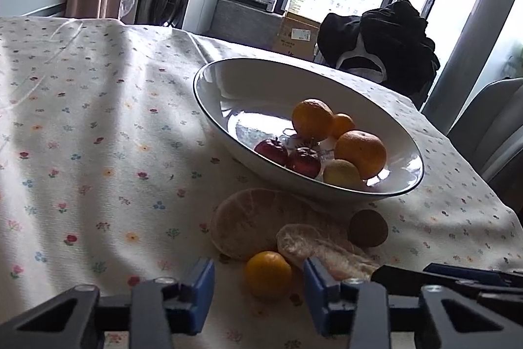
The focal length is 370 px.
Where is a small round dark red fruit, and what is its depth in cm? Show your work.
Position in the image: (304, 162)
Edge pixels: (289, 154), (320, 168)
Apparent size = √((320 − 289)² + (168 − 154)²) = 34 px
Real size ≈ 2.5 cm
Distance from the camera = focal length × real size / apparent size = 370 × 2.5 / 34 = 27.2 cm
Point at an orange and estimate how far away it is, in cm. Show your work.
Position in the image: (362, 148)
Edge pixels: (341, 136), (382, 168)
Apparent size = √((382 − 341)² + (168 − 136)²) = 52 px
Real size ≈ 4.2 cm
Distance from the camera = focal length × real size / apparent size = 370 × 4.2 / 52 = 29.9 cm
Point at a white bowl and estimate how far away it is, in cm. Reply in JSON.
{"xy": [247, 99], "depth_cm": 33.3}
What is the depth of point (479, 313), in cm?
7.6
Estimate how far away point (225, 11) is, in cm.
260.2
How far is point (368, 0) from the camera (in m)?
2.491
